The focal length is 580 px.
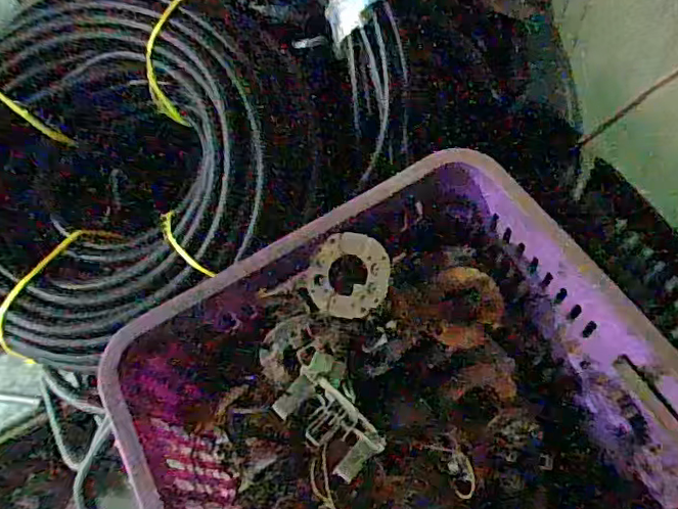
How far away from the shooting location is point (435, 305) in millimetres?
527

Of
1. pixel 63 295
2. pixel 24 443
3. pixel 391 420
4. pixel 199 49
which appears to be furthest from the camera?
pixel 24 443

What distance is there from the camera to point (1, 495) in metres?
2.43

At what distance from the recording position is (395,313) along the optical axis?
0.51m

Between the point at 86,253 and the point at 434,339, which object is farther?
the point at 86,253

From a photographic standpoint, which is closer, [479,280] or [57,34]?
[479,280]

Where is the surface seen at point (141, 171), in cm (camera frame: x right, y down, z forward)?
(-24.0, -10.2, 73.5)

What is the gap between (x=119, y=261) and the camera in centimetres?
69.8

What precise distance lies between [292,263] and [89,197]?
1.006ft

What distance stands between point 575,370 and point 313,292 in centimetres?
25.3

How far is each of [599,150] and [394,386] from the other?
0.30 m

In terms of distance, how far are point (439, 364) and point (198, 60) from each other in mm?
362

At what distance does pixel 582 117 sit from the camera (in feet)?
1.80

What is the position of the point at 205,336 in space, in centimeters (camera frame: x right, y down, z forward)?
(-11.9, 7.4, 53.4)

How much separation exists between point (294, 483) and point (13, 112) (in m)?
0.50

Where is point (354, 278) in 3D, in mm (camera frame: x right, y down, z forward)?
(14, 20, 492)

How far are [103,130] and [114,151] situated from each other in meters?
0.03

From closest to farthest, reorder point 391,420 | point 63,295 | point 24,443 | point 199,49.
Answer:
1. point 391,420
2. point 199,49
3. point 63,295
4. point 24,443

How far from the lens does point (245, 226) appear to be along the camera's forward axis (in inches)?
21.67

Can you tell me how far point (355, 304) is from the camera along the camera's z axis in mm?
487

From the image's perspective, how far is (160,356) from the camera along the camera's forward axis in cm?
50.2

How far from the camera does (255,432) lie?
578 mm
